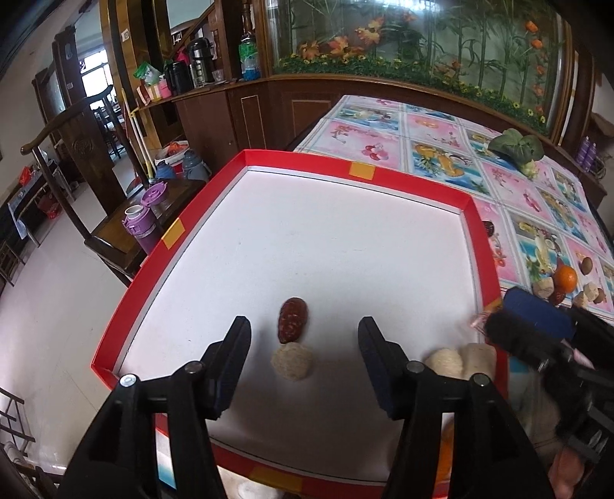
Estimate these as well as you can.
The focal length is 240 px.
[INFO] the spot at pixel (406, 376) depth value: 7.0 cm
[INFO] depth diff the spot at pixel (425, 189) - the spot at pixel (317, 303): 5.8 cm
[INFO] camera range gap the spot at pixel (280, 86) over the spot at pixel (415, 212): 84.7 cm
